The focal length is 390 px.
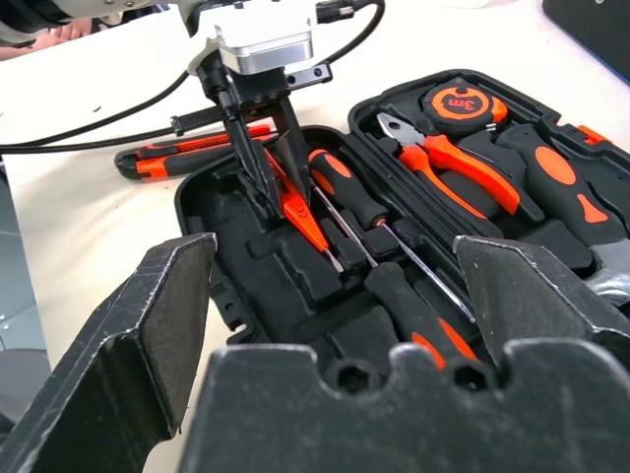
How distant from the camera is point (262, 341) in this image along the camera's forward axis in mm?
210

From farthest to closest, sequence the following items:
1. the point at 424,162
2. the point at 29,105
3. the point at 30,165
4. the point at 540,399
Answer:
the point at 29,105
the point at 30,165
the point at 424,162
the point at 540,399

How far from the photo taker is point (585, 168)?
26.4 cm

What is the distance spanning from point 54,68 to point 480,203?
0.51 metres

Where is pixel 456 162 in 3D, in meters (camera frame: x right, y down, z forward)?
(0.104, -0.051, 0.278)

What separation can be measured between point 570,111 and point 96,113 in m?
0.45

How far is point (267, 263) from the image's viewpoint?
0.26m

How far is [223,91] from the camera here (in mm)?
232

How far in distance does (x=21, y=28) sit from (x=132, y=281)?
11.25 inches

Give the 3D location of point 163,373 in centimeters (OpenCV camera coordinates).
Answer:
(-2.4, 2.3, 6.4)

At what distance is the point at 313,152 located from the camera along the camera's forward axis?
300 mm

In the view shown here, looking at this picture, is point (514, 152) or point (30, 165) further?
point (30, 165)

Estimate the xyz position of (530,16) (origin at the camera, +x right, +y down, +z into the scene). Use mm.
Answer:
(252, -249, 444)

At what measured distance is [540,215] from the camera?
243 millimetres

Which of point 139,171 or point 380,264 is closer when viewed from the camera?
point 380,264

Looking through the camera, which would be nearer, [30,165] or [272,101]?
[272,101]

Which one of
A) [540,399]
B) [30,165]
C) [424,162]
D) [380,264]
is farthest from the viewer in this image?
[30,165]

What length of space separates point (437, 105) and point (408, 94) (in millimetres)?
31

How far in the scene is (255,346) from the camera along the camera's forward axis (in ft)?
0.17

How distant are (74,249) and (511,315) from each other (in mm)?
303

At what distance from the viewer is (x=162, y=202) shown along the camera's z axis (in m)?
0.31

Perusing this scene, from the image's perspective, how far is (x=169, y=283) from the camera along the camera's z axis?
0.07 m

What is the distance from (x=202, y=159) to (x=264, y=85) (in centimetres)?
11.4
